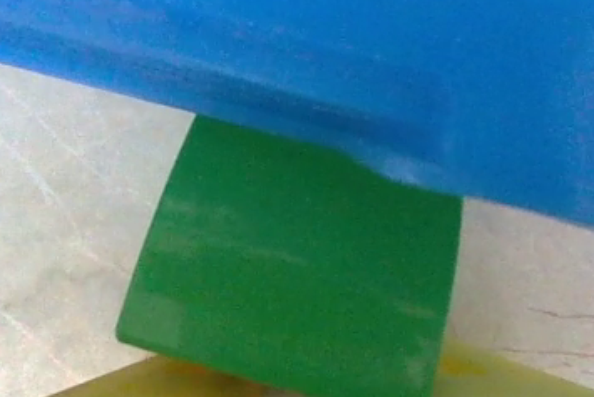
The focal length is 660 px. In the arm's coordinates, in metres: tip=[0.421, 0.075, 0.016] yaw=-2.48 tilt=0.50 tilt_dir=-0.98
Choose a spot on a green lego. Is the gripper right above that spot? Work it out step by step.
Green lego: pixel (295, 270)
Where the gripper would land: (327, 357)
Gap right in the picture: about -0.004 m
Gap up in the picture: about 0.019 m
Picture right, in the arm's axes = (cos(yaw), sin(yaw)) = (cos(-2.48), sin(-2.48)) = (-0.789, -0.614)
Picture up, in the arm's axes = (-sin(yaw), cos(yaw)) = (0.614, -0.789)
Move = gap right * picture right + gap up * picture up = -0.004 * (-0.789, -0.614) + 0.019 * (0.614, -0.789) = (0.015, -0.013) m
Goal = tip + move = (0.421, 0.075) + (0.015, -0.013) = (0.436, 0.062) m
Length of the move = sqrt(0.015^2 + (-0.013)^2) = 0.01985 m
Lined up (within 0.02 m)? 0.01985 < 0.02, so yes
